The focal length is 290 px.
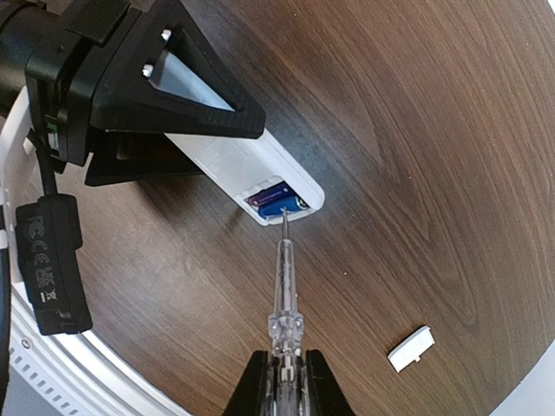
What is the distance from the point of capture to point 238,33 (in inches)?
7.30

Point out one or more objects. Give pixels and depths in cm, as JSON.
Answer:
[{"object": "screwdriver", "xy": [283, 277], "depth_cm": 10.6}]

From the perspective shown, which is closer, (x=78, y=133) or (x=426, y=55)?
(x=78, y=133)

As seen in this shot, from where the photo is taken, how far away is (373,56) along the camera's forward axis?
0.672 feet

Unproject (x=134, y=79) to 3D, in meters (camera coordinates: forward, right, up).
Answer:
(0.084, -0.049, 0.042)

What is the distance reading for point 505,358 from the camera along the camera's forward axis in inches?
11.57

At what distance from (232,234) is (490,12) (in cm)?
35.8

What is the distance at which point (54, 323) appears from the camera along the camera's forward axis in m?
0.078

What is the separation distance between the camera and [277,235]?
210mm

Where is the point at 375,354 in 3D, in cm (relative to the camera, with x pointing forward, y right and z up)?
(24.2, 8.7, -13.8)

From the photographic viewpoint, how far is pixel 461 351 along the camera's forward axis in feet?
0.879

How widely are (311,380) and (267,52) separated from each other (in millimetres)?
199

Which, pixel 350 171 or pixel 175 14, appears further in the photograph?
pixel 350 171

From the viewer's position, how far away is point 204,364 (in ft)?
0.702

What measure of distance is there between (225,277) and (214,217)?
45 millimetres

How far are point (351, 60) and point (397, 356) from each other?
26.5cm

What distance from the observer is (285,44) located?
0.192 metres
